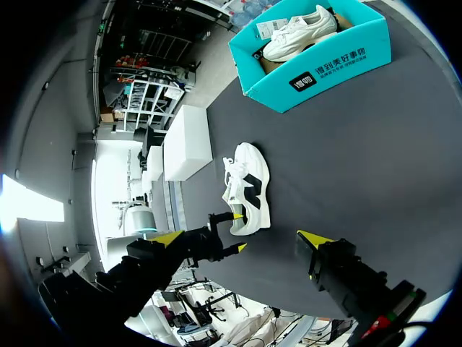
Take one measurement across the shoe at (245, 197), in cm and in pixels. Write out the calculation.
Physical size ≈ 28.3 cm
Endpoints: (245, 142), (246, 234)
Size in pixels = √((246 − 245)² + (234 − 142)²) = 92 px
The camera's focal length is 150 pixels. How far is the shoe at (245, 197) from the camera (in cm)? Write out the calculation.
Distance from the camera = focal length × physical size / size in pixels = 150 × 28.3 / 92 = 46.1 cm
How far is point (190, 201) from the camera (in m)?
0.92
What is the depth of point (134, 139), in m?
3.67
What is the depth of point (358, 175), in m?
0.27
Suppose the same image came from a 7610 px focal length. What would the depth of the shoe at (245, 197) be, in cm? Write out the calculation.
Distance from the camera = focal length × physical size / size in pixels = 7610 × 28.3 / 92 = 2340.9 cm
